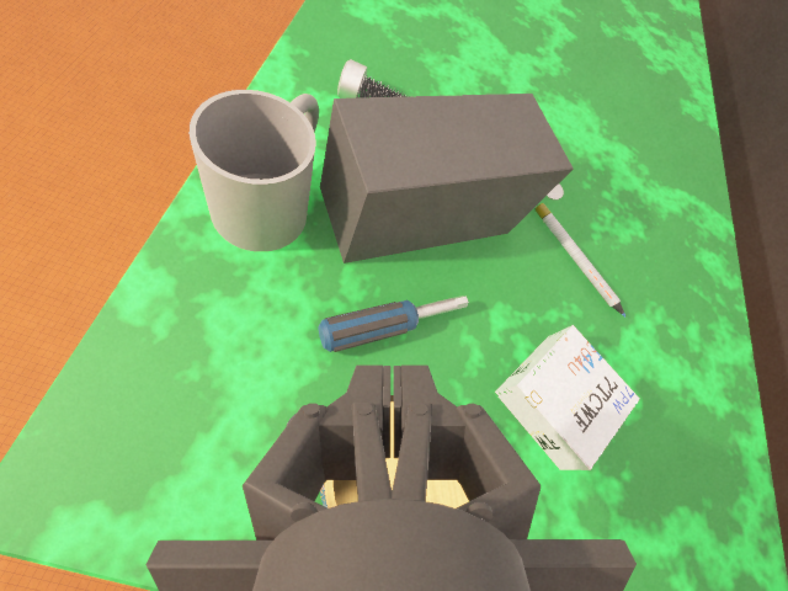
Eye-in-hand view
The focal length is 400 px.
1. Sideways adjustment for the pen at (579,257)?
16.1 centimetres right
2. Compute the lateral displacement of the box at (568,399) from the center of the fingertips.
11.5 centimetres right
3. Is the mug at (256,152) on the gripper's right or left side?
left
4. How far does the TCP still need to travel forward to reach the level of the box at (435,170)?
12.9 centimetres
